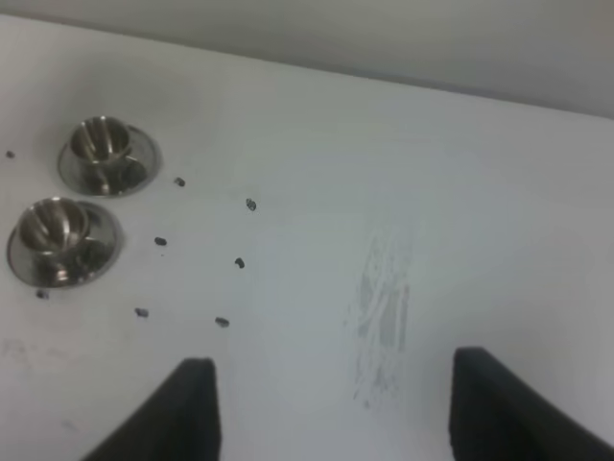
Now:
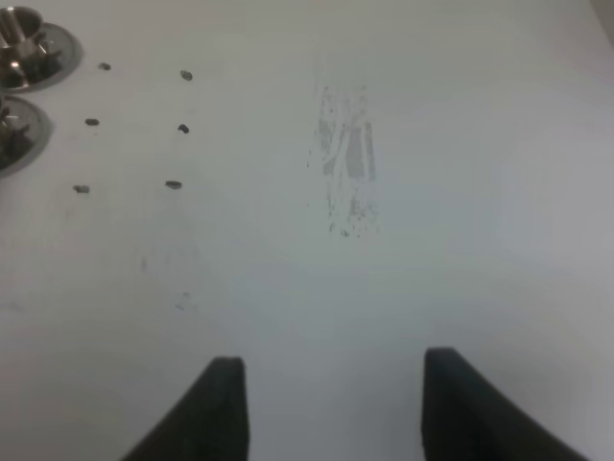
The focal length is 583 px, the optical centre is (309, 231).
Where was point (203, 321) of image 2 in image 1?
out of view
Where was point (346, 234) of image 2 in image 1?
[368, 405]
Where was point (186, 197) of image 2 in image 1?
[232, 336]
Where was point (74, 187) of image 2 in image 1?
[135, 310]
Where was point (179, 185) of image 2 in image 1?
[227, 324]
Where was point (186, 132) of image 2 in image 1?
[242, 266]
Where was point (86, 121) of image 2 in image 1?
[156, 240]
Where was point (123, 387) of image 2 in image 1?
out of view
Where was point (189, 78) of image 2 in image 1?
[253, 208]
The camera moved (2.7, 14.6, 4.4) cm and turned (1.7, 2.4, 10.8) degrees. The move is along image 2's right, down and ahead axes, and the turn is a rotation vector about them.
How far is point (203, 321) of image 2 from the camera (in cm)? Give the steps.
Same point in image 1: out of view, so can't triangulate
Estimated depth ≈ 39.1 cm
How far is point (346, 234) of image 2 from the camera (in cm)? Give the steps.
Same point in image 1: (368, 405)
Lens distortion: small
With the camera's turn undone = (368, 405) rotated by (-1.7, -2.4, -10.8) degrees = (377, 411)
Disparity in y = 411 − 234 = 177 px
Pixels from centre = 411 − 231 = 180 px
Depth = (focal length × move down − pixels from centre × move ahead) / disparity = (583 × 14.6 − 180 × 4.4) / 177 = (8511.8 − 792) / 177 = 7719.8 / 177 = 43.6 cm
